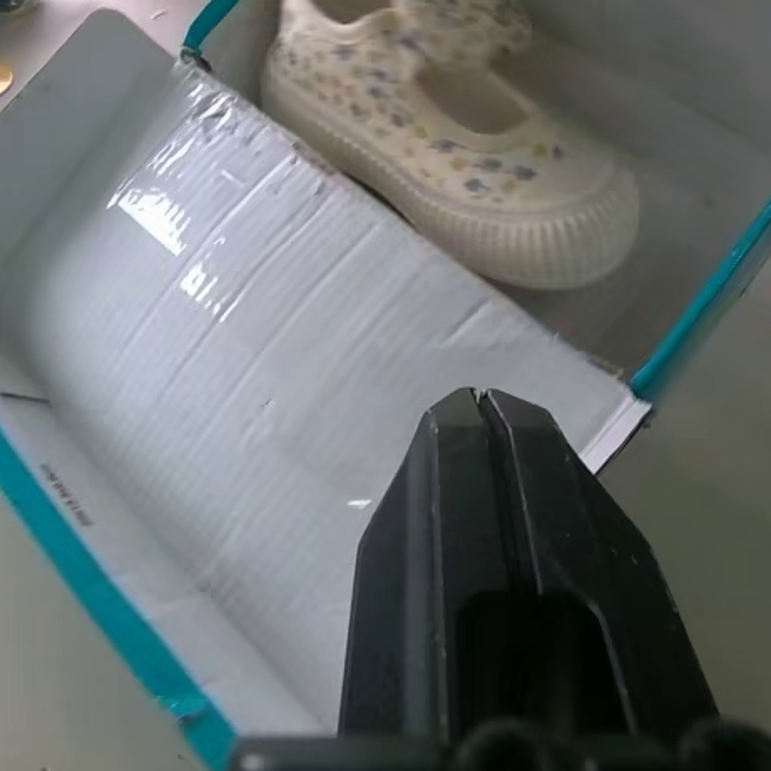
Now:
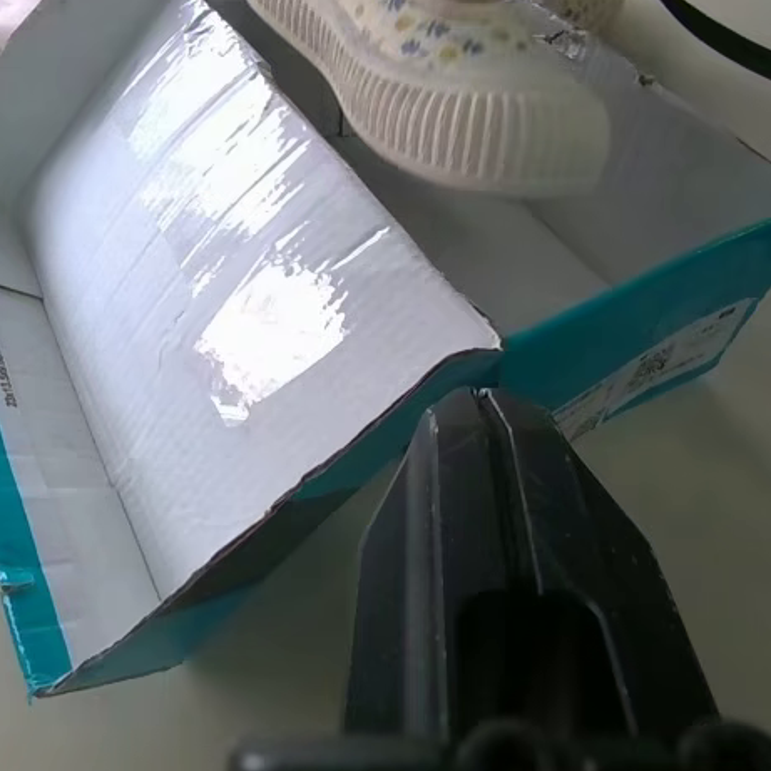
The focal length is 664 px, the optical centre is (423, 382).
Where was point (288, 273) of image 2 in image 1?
moved
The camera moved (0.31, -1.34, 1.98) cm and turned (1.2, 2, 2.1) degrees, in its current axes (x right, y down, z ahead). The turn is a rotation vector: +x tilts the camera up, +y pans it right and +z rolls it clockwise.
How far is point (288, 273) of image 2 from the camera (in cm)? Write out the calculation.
Match in image 1: it moved, so can't triangulate
Depth by eye ≈ 18.3 cm
